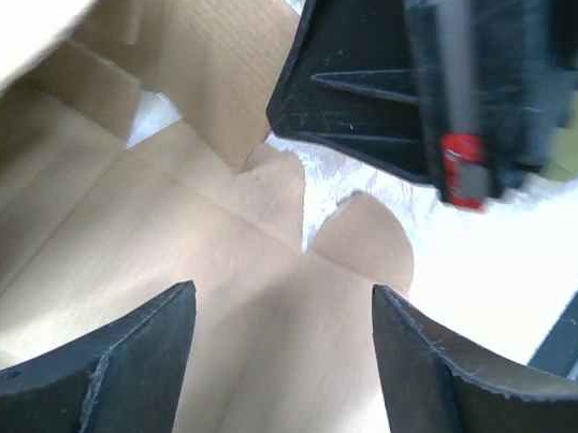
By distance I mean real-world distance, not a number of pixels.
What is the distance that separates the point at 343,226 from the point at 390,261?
0.107 feet

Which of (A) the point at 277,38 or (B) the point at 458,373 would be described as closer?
(B) the point at 458,373

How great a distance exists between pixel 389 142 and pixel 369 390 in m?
0.133

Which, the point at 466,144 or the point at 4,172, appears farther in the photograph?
the point at 4,172

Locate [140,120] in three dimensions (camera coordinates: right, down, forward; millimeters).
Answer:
(-73, -47, 210)

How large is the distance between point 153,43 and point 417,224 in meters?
0.162

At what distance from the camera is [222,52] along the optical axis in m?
0.155

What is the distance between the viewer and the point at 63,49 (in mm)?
177

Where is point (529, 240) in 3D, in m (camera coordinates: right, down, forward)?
(0.151, 0.015, 0.255)

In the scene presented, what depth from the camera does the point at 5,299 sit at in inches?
6.84

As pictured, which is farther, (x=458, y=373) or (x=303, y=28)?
(x=303, y=28)

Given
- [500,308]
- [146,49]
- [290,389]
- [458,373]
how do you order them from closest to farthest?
[458,373] → [146,49] → [290,389] → [500,308]

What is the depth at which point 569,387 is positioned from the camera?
0.061 metres

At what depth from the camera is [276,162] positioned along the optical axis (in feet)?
0.734

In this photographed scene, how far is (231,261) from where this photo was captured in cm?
20.3

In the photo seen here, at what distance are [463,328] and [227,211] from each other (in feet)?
0.472

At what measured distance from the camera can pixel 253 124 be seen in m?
0.174

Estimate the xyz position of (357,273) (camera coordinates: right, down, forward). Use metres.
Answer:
(0.036, 0.030, 0.219)

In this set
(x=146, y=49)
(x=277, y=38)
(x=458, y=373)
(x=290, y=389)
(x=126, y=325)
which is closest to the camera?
(x=458, y=373)

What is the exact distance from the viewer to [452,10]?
0.235 ft

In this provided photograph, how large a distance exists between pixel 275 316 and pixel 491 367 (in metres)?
0.134

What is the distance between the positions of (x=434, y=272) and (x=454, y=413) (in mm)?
170

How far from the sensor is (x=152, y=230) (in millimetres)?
197
